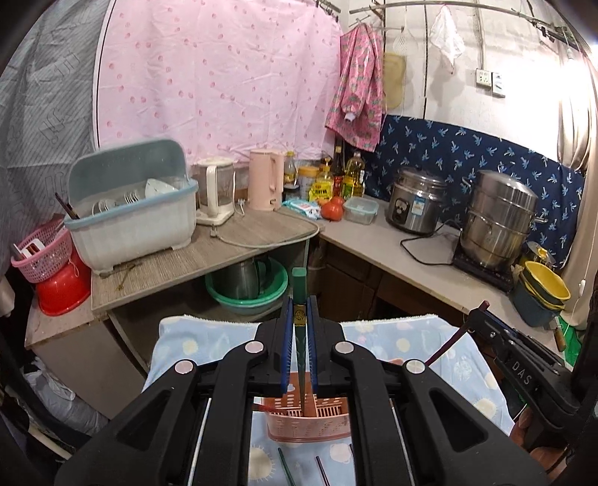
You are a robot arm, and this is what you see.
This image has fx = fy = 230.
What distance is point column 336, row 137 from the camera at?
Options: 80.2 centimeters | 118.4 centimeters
118.4 centimeters
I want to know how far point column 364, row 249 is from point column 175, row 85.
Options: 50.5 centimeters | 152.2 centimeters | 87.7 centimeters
87.7 centimeters
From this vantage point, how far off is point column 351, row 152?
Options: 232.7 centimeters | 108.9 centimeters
108.9 centimeters
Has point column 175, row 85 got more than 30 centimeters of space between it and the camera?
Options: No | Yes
Yes
